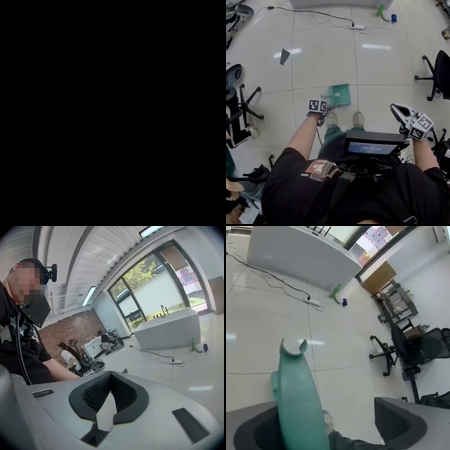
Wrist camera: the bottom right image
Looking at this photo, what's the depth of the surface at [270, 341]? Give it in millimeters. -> It's roughly 1047 mm from the lens.
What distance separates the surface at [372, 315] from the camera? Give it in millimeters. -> Close to 3333 mm.
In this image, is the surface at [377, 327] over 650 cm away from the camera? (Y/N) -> N
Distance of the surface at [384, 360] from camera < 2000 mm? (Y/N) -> N
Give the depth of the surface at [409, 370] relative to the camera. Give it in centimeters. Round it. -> Somewhere near 282 cm.
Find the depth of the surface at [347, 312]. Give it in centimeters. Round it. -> I'd say 240 cm.
